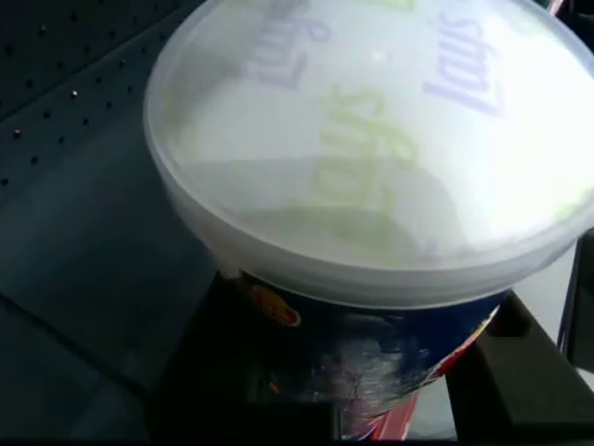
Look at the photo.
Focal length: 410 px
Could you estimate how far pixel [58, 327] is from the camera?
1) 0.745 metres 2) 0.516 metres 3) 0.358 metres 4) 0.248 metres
4

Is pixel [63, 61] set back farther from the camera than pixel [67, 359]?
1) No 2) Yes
2

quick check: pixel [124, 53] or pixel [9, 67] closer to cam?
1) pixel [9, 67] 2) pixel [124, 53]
1

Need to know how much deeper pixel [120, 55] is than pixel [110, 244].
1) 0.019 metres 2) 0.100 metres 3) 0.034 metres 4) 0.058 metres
4

